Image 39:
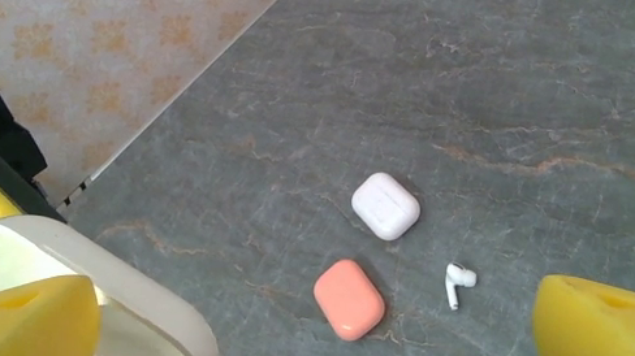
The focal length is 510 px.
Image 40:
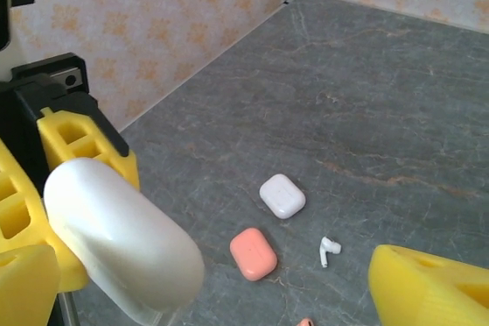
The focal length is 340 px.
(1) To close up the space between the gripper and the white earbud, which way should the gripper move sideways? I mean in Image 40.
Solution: right
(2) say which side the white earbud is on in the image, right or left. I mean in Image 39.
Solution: right
